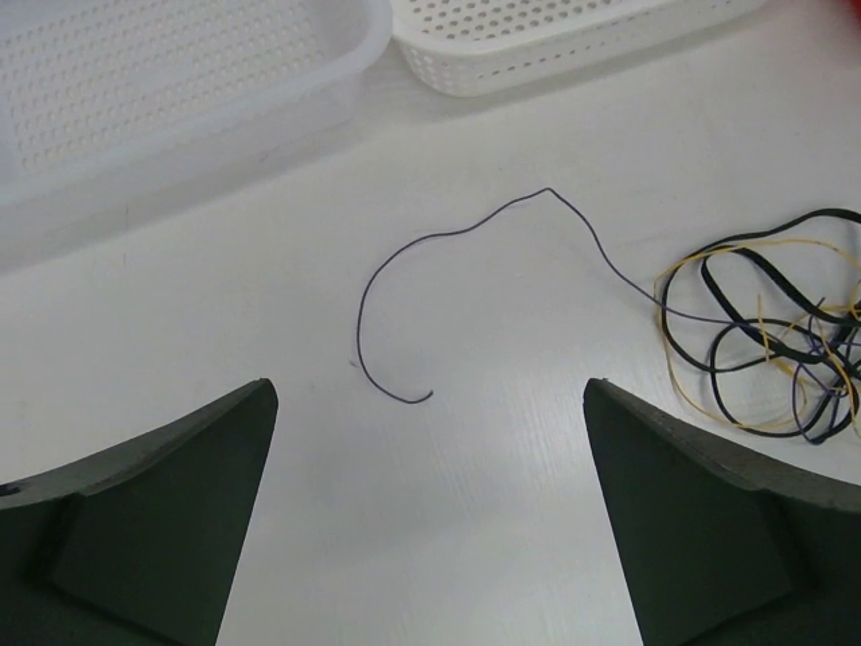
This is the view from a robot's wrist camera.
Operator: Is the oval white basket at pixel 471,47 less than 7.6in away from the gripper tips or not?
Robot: No
